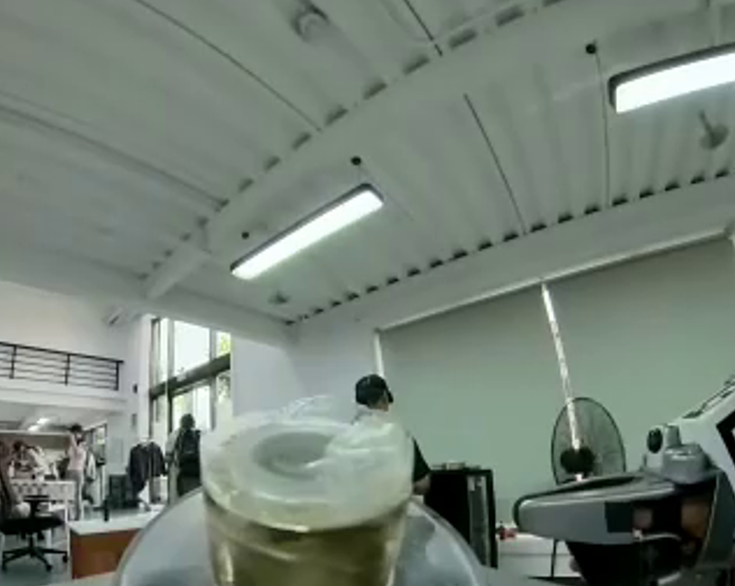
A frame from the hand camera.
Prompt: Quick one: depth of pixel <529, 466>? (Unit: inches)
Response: 115 in

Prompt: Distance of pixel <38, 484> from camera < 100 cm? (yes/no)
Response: No

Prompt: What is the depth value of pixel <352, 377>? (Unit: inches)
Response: 156 in

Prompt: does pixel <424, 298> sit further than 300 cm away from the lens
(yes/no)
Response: Yes

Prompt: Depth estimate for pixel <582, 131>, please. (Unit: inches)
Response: 88 in

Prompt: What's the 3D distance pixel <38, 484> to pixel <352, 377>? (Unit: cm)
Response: 389 cm

